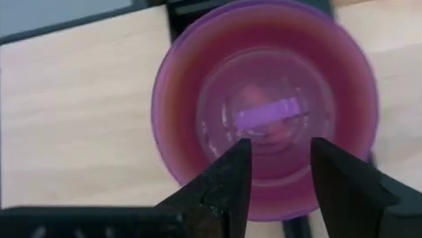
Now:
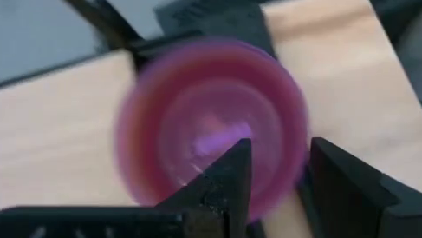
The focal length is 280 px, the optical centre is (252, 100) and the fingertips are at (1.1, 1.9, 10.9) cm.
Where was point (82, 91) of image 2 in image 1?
[115, 49]
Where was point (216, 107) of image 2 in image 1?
[262, 78]
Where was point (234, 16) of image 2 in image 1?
out of view
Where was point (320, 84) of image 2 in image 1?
[382, 57]
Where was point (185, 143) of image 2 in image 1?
[225, 116]
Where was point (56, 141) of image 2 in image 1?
[87, 101]
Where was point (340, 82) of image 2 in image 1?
[406, 57]
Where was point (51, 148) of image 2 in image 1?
[81, 109]
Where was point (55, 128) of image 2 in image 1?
[86, 87]
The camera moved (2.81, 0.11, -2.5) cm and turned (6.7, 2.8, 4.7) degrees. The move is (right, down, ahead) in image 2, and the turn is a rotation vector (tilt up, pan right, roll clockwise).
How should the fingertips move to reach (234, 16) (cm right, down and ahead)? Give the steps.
In image 1: out of view, so can't triangulate
Depth by eye ≈ 26.1 cm
Right of the camera = (x - centre x) * depth / focal length = (234 - 252) * 26.1 / 280 = -1.7 cm
Down from the camera = (y - centre y) * depth / focal length = (16 - 100) * 26.1 / 280 = -7.8 cm
From the fingertips = (right, down, depth) - fingertips = (-1.7, -7.8, 26.1) - (1.1, 1.9, 10.9) = (-2.8, -9.7, 15.2) cm
Between the fingers? no
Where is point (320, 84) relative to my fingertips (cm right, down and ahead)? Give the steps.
In image 1: (382, 57)
Lens distortion: small
Corrected for the turn = (382, 57) rotated by (-6.7, -2.8, -4.7) degrees = (362, 81)
Shift in x = 362 - 320 = 42 px
Pixels from centre = 362 - 252 = 110 px
Depth = (focal length * move right - pixels from centre * move ahead) / shift = (280 * 2.81 - 110 * (-2.5)) / 42 = (786.8 - (-275)) / 42 = 1061.8 / 42 = 25.3 cm
Right of the camera = (x - centre x) * depth / focal length = (320 - 252) * 25.3 / 280 = 6.1 cm
Down from the camera = (y - centre y) * depth / focal length = (84 - 100) * 25.3 / 280 = -1.4 cm
From the fingertips = (right, down, depth) - fingertips = (6.1, -1.4, 25.3) - (1.1, 1.9, 10.9) = (5.0, -3.3, 14.4) cm
Between the fingers? no
